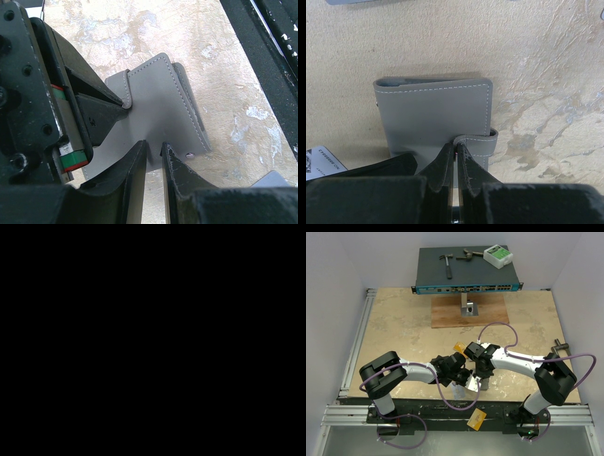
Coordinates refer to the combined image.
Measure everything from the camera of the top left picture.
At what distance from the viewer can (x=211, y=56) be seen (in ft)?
0.497

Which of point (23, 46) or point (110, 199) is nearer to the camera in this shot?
point (110, 199)

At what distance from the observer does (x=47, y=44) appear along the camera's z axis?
0.078 m

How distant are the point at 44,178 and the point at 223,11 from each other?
0.159 metres

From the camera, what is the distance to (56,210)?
32mm

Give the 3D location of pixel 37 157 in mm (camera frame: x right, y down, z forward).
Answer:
(-34, 14, 63)

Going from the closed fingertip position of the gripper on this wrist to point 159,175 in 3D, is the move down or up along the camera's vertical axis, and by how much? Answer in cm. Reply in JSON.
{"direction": "down", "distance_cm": 2.6}

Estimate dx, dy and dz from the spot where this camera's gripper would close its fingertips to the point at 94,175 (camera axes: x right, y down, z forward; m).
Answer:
(-0.048, 0.026, 0.017)

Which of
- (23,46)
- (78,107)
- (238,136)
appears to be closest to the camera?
(23,46)

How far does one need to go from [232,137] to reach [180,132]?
0.124ft

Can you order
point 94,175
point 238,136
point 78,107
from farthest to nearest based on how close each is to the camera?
point 94,175 > point 238,136 > point 78,107

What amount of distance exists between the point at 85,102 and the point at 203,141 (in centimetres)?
8.5

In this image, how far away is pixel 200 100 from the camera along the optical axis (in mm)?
152

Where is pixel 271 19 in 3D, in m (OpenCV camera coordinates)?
(0.086, -0.065, 0.133)

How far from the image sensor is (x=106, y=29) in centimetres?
19.3

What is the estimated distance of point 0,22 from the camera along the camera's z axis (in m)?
0.069

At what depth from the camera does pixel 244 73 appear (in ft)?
0.461

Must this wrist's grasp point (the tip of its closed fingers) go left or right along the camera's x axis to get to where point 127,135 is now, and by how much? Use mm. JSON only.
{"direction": "left", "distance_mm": 21}

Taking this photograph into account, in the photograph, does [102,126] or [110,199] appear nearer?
[110,199]

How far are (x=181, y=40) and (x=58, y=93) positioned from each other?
4.65 inches

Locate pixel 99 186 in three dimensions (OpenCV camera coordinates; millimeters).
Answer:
(-18, 27, 73)

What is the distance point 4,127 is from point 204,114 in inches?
4.82

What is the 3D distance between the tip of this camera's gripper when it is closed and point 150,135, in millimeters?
9

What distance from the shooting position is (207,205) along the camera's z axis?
1.21 inches

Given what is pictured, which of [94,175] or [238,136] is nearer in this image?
[238,136]

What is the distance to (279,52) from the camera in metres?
0.146
